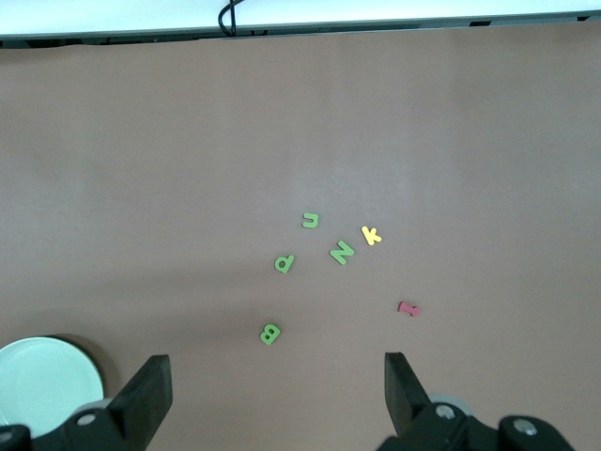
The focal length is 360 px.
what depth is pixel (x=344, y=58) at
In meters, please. approx. 0.608 metres
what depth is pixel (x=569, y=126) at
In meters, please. approx. 0.616 metres
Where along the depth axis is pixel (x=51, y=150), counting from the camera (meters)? approx. 0.595 metres
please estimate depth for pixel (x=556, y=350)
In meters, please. approx. 0.613 metres
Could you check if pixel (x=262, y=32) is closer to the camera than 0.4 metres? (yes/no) no
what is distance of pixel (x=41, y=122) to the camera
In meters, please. approx. 0.596 metres
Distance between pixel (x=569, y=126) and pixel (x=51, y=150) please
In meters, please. approx. 0.874 metres
